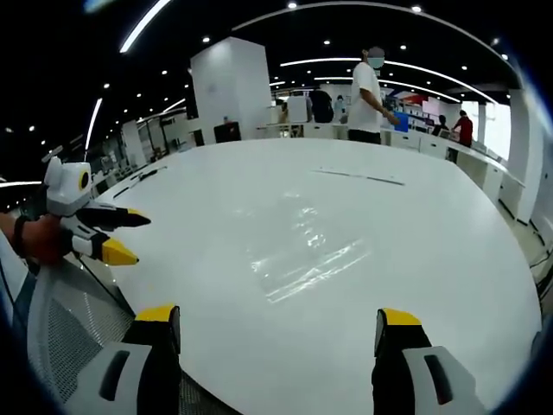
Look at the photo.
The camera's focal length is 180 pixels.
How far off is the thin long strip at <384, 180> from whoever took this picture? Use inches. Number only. 18.1
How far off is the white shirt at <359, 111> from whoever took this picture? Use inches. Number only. 48.0
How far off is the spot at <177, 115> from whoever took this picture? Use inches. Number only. 194.3
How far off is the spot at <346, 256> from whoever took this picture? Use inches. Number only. 9.8
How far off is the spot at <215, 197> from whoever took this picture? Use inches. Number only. 18.5
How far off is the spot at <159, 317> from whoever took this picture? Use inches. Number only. 2.8
